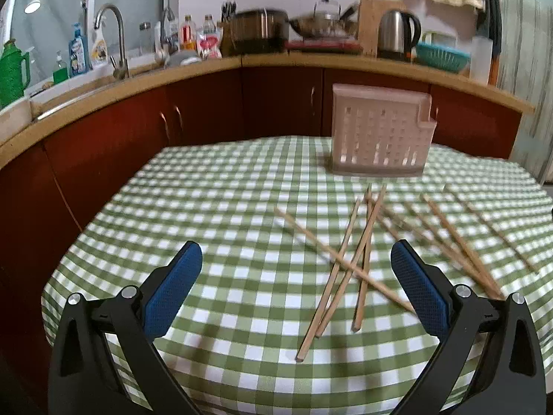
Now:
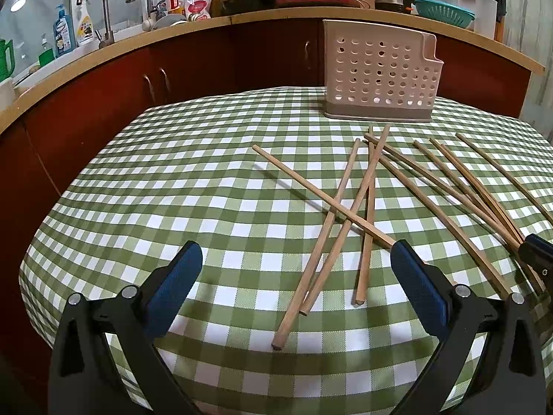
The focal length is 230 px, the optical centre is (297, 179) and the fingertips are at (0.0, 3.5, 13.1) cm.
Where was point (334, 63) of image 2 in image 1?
[341, 127]
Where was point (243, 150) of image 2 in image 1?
[263, 205]
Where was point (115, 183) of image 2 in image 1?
[145, 226]
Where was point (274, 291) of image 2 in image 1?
[296, 321]
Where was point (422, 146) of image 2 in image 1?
[412, 204]
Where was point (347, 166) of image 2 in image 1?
[349, 224]
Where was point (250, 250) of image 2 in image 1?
[276, 292]
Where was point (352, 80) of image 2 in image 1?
[356, 143]
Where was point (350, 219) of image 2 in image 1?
[351, 269]
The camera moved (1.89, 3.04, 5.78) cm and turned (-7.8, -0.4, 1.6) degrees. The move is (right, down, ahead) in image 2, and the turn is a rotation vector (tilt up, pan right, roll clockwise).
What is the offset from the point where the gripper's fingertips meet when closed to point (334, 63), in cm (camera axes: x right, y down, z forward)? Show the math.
Same point in image 1: (341, 127)
Lens distortion: too large to triangulate
Depth by eye: about 28.2 cm
Right of the camera: about 5.0 cm
Down from the camera: about -15.8 cm
From the fingertips = (right, down, depth) - fingertips = (5.0, -15.8, 28.2) - (0.0, 3.5, 13.1) = (5.0, -19.3, 15.1) cm
Between the fingers? no
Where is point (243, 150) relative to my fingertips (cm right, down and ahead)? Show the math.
Same point in image 1: (263, 205)
Lens distortion: too large to triangulate
Depth by eye: about 27.2 cm
Right of the camera: about -6.6 cm
Down from the camera: about -3.5 cm
From the fingertips = (right, down, depth) - fingertips = (-6.6, -3.5, 27.2) - (0.0, 3.5, 13.1) = (-6.6, -7.0, 14.1) cm
Between the fingers? no
